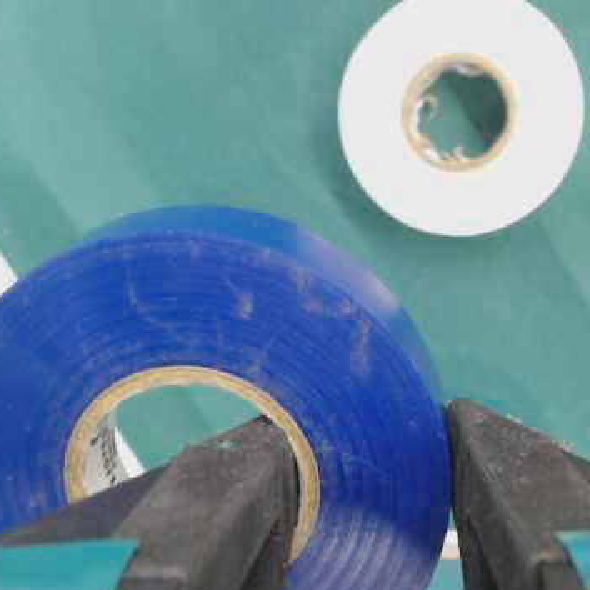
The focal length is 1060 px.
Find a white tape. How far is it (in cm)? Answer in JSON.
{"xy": [504, 40], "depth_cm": 32.6}
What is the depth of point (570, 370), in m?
0.359
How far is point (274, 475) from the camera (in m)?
0.128
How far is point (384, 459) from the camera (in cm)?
14.3
